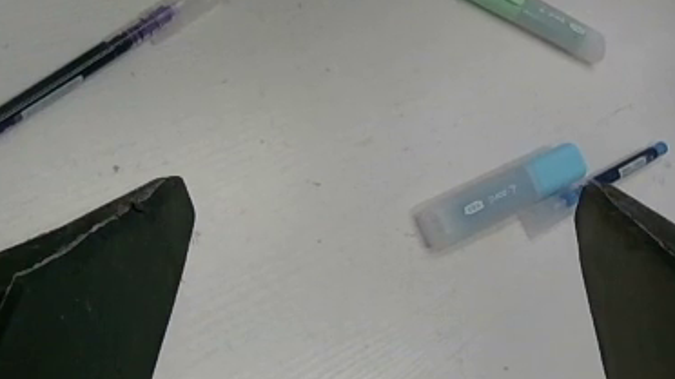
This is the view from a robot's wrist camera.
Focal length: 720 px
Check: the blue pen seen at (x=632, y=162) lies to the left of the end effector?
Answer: no
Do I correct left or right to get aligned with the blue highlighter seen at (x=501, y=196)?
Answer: right
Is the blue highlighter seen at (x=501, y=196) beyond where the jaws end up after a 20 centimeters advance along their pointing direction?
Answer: no
